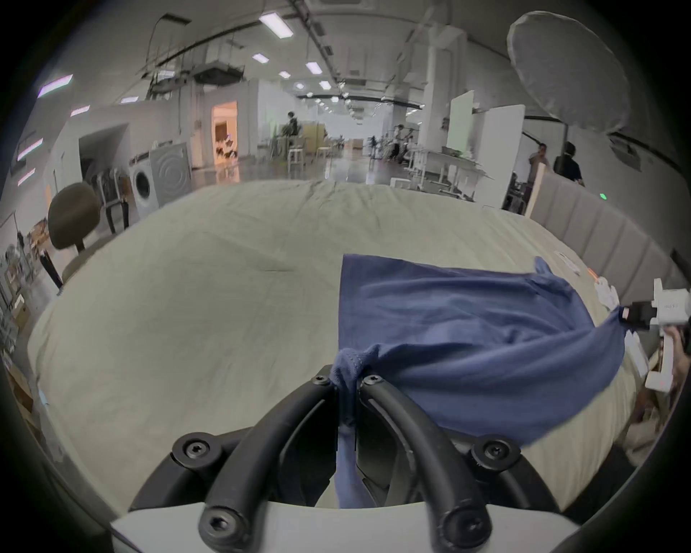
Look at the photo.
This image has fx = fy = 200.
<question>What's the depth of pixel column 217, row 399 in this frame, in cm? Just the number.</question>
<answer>14.7</answer>
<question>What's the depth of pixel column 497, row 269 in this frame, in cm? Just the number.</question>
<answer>37.4</answer>
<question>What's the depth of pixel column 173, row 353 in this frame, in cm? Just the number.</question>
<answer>17.3</answer>
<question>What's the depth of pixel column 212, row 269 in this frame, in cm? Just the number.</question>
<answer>29.9</answer>
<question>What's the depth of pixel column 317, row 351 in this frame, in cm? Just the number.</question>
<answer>20.6</answer>
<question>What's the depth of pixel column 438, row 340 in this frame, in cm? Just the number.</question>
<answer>20.7</answer>
